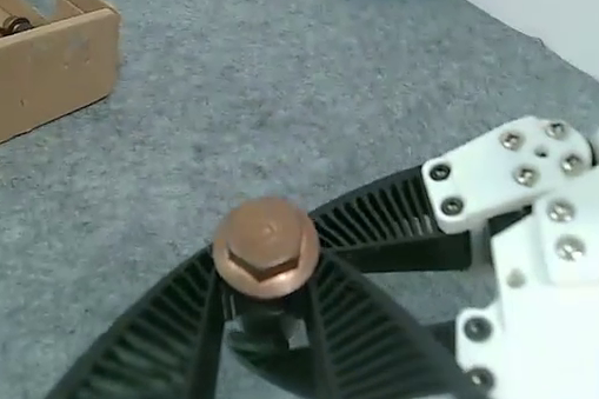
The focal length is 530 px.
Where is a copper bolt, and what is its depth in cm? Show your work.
Pixel: (266, 243)
Edges: (230, 284), (303, 212)
Apparent size = sqrt((303 - 230)^2 + (284 - 212)^2) = 103 px
Actual size: about 2.1 cm
Distance from the camera = focal length * actual size / apparent size = 530 * 2.1 / 103 = 10.8 cm
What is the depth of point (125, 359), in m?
0.085
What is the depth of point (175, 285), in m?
0.107
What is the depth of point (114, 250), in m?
0.293
